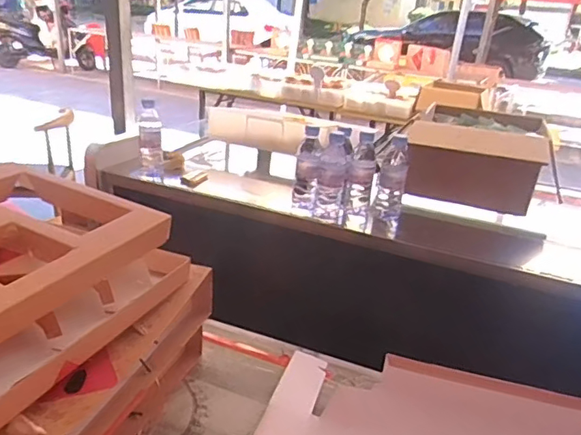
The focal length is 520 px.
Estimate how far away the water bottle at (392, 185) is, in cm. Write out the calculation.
Edges: (399, 133), (383, 236)
True size: about 23.0 cm
Apparent size = sqrt((399 - 383)^2 + (236 - 133)^2) = 104 px
Distance from the camera = focal length * true size / apparent size = 520 * 23.0 / 104 = 115.0 cm
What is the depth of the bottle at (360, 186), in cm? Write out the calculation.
Edges: (369, 131), (352, 229)
True size: about 22.3 cm
Apparent size = sqrt((369 - 352)^2 + (229 - 131)^2) = 99 px
Distance from the camera = focal length * true size / apparent size = 520 * 22.3 / 99 = 117.1 cm
